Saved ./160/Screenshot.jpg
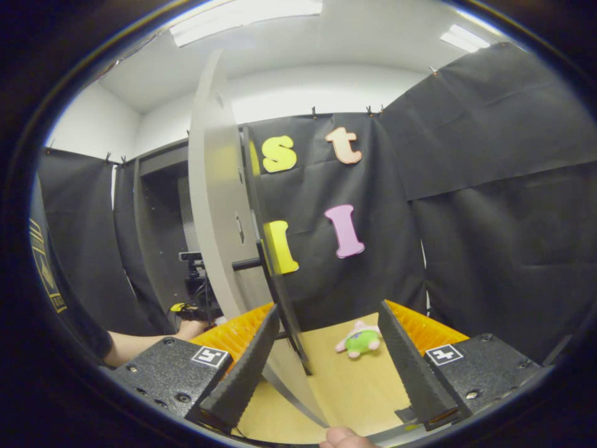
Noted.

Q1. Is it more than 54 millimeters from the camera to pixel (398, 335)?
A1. yes

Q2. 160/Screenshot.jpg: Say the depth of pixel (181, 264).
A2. approx. 570 millimeters

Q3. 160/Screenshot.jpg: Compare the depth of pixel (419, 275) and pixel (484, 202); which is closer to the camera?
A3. pixel (484, 202)

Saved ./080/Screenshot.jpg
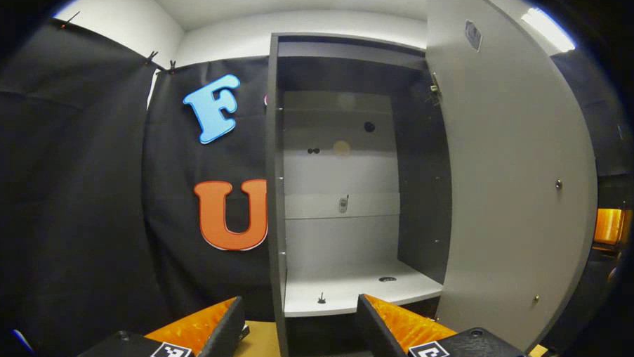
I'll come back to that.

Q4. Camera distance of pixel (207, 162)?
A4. approx. 775 millimeters

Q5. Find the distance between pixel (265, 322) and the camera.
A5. approx. 645 millimeters

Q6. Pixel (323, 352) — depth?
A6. approx. 367 millimeters

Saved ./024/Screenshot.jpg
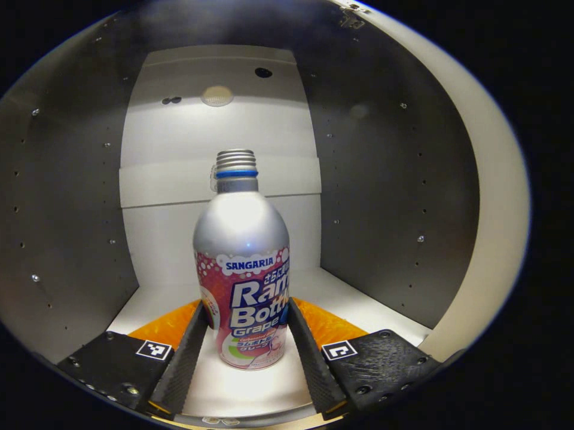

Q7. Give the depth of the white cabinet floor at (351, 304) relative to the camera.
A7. approx. 217 millimeters

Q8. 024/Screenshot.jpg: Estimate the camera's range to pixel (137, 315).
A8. approx. 156 millimeters

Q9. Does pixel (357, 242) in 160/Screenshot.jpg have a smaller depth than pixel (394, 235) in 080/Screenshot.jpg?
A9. no

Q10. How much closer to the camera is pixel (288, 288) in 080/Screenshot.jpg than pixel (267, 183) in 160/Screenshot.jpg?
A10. 593 millimeters

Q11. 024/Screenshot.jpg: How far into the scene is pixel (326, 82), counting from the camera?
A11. approx. 241 millimeters

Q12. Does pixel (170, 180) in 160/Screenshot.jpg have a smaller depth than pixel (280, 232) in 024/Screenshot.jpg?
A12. no

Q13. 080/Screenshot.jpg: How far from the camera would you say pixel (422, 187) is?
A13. approx. 500 millimeters

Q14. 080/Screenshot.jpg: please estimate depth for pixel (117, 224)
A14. approx. 533 millimeters

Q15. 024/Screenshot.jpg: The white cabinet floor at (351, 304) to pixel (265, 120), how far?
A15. approx. 334 millimeters

